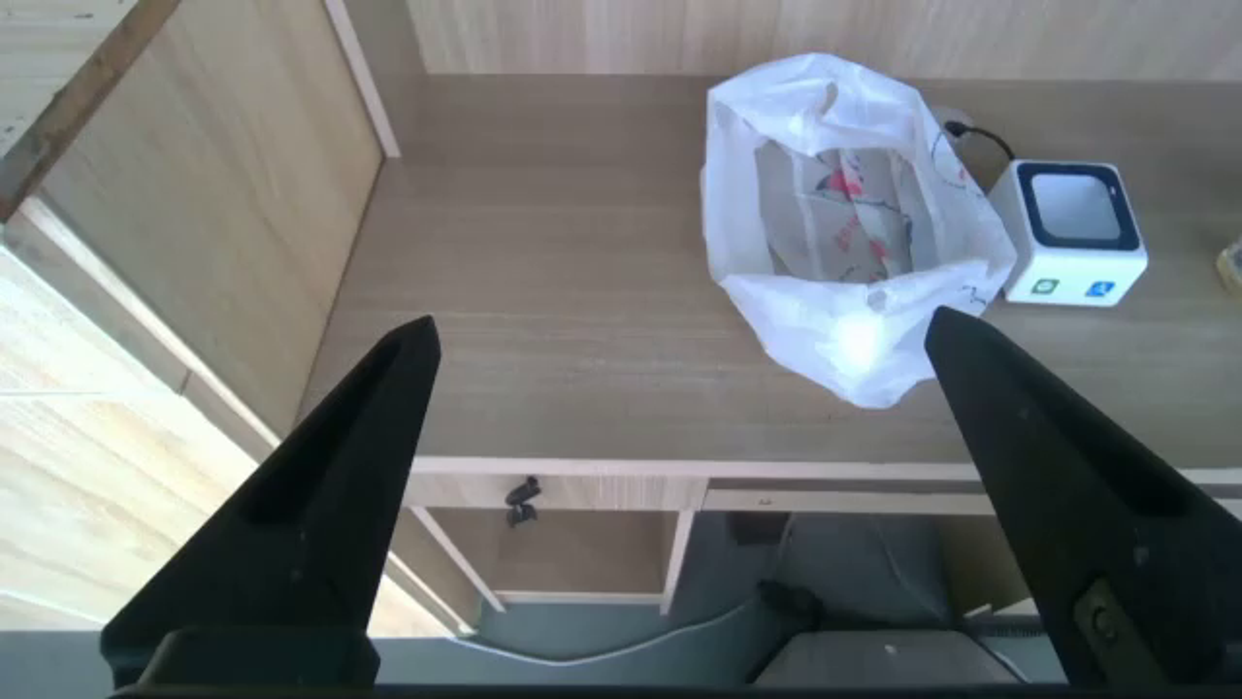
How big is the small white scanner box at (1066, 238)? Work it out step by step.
True size: about 12.1 cm
Opposite edges: (1063, 304), (1070, 164)
Size in the image = sqrt((1070 - 1063)^2 + (304 - 164)^2) = 140 px
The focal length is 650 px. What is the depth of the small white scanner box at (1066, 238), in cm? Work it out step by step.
Depth = focal length * true size / size in the image = 650 * 12.1 / 140 = 56.2 cm
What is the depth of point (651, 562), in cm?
102.7
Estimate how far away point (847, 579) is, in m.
1.103
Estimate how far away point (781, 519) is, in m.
1.164
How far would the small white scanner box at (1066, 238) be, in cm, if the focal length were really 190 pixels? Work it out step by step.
Depth = focal length * true size / size in the image = 190 * 12.1 / 140 = 16.4 cm
